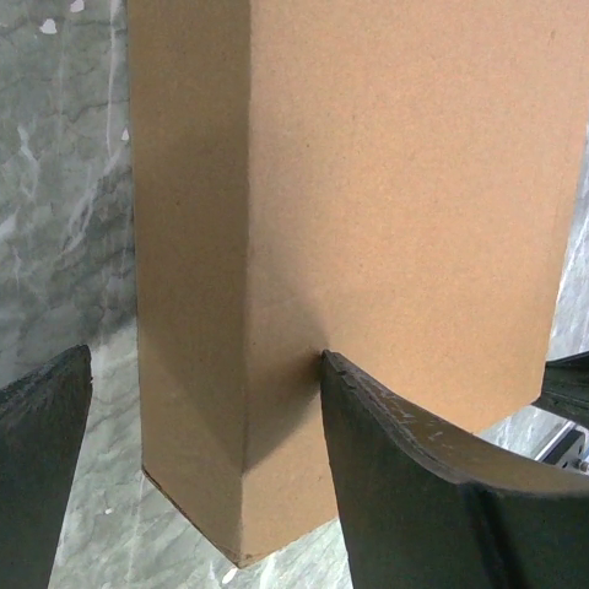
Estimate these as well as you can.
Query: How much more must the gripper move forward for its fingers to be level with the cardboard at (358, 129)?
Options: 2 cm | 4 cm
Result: 4 cm
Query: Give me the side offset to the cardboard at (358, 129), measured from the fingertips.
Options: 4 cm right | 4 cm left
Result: 4 cm right
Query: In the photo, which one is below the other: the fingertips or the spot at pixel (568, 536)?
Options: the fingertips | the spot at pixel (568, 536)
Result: the spot at pixel (568, 536)
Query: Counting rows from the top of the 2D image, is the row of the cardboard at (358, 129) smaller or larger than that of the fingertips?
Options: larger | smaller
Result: smaller
